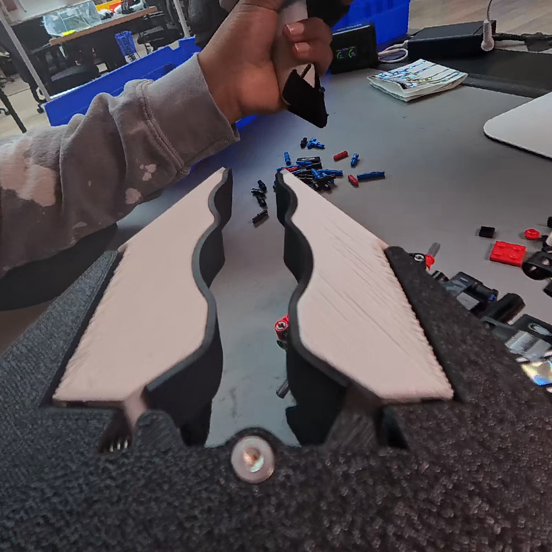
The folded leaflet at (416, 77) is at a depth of 465 mm.
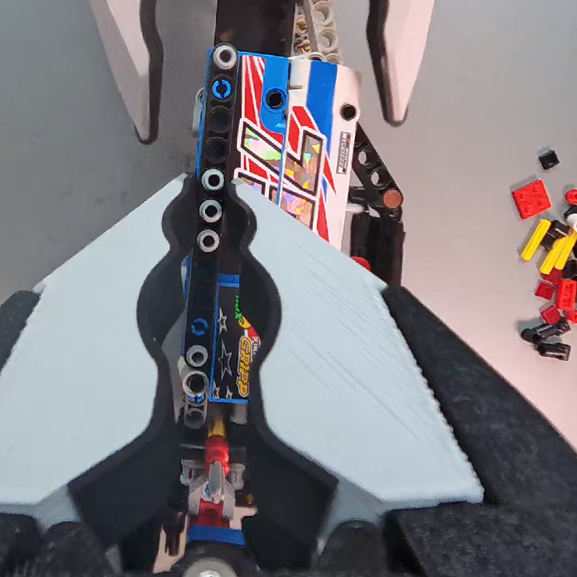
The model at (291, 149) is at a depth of 153 mm.
